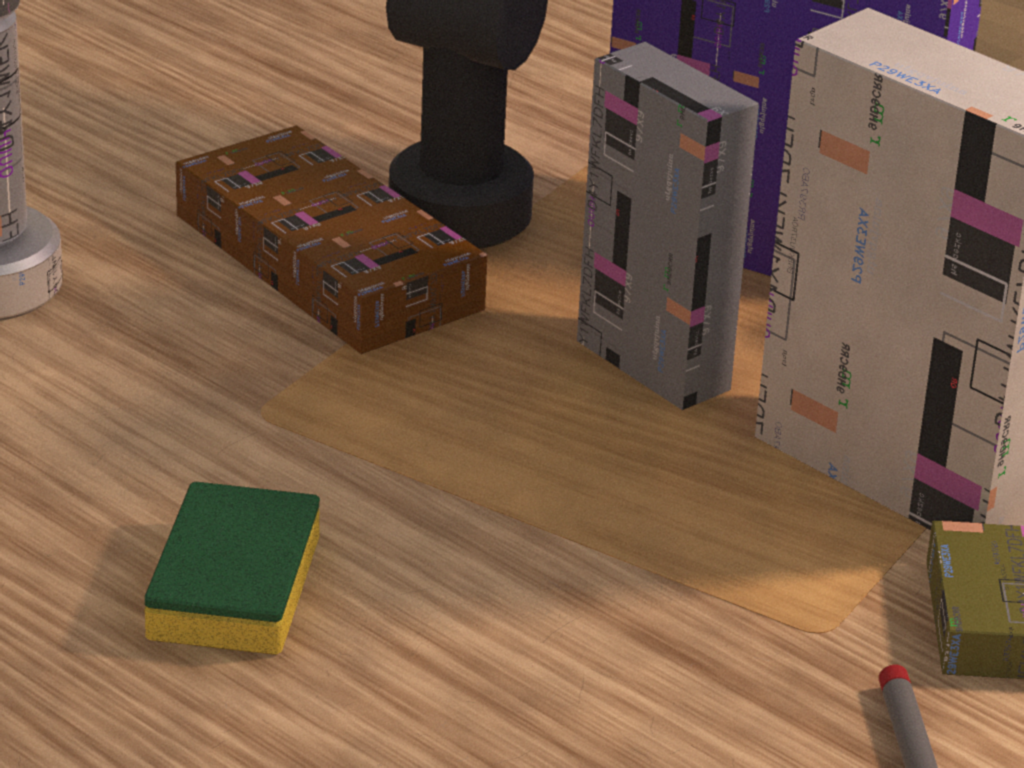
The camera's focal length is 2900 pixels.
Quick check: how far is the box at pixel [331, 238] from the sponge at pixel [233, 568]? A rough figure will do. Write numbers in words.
One foot
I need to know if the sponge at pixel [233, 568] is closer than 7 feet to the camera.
Yes
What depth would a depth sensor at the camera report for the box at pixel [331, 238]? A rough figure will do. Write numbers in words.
Five feet
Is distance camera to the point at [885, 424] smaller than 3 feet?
No
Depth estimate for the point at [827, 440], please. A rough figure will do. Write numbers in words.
Five feet
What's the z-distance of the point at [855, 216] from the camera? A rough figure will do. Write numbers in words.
Five feet
